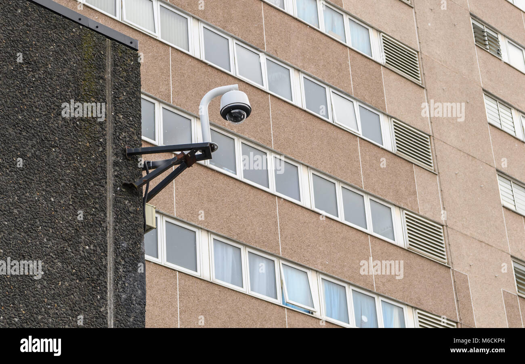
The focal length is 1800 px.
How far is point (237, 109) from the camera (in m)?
16.93
